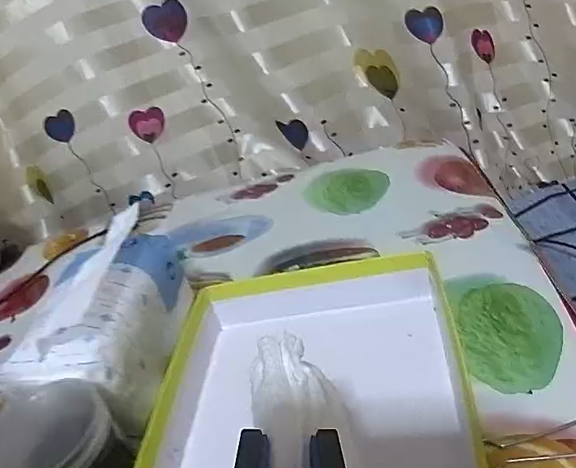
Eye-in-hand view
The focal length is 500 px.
<question>State how much farther from the camera point column 529, row 447 is than the white fluffy cloth at column 290, row 376.
[A] 118 millimetres
[B] 57 millimetres</question>
<answer>[B] 57 millimetres</answer>
<question>Report the depth value at point column 227, row 411.
[A] 478 millimetres
[B] 269 millimetres
[C] 851 millimetres</question>
<answer>[B] 269 millimetres</answer>
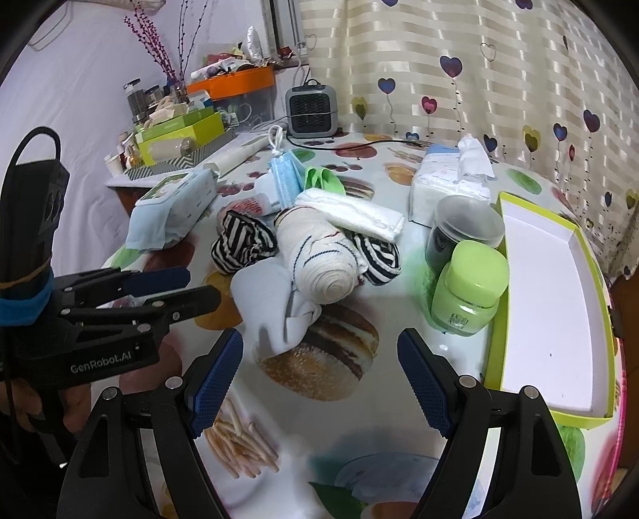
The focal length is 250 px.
<question>State how much farther from the camera the tissue pack at column 451, row 180 is than the rolled cream towel at column 320, row 256.
[A] 9 millimetres
[B] 64 millimetres
[C] 33 millimetres
[D] 17 millimetres</question>
<answer>[B] 64 millimetres</answer>
<question>Report the depth value at the green jar at column 467, row 292.
[A] 141 millimetres
[B] 202 millimetres</question>
<answer>[A] 141 millimetres</answer>
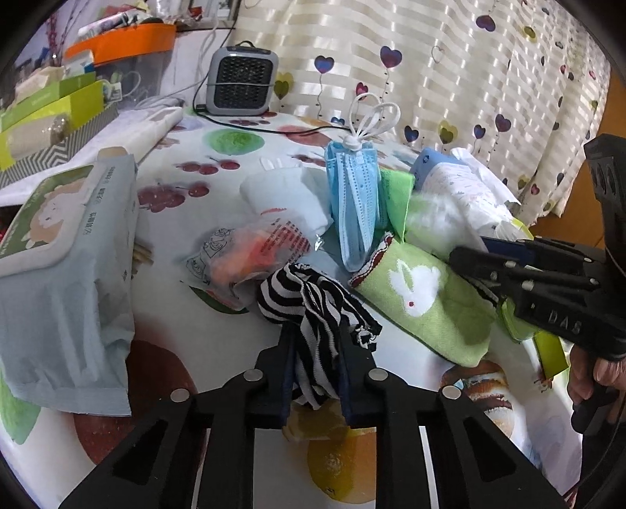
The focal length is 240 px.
<question>State how much farther from the camera the grey heater at column 240, row 80 is than the folded blue mask at column 357, row 207.
[A] 158 millimetres
[B] 83 millimetres
[C] 301 millimetres
[D] 44 millimetres</question>
<answer>[A] 158 millimetres</answer>
<question>Report the depth value at the black-and-white striped cloth at column 313, row 310.
[A] 420 millimetres
[B] 166 millimetres
[C] 264 millimetres
[D] 104 millimetres</question>
<answer>[D] 104 millimetres</answer>
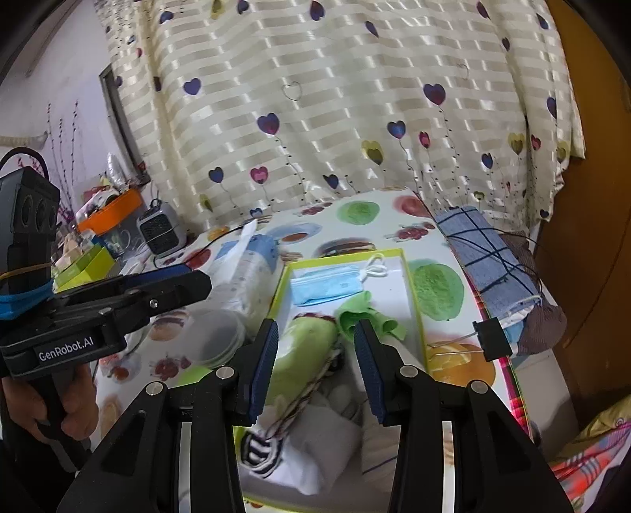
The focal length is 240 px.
<question>Report the depth value at the rolled sock at column 304, row 355.
[A] 78 millimetres
[B] 36 millimetres
[C] 170 millimetres</question>
<answer>[C] 170 millimetres</answer>
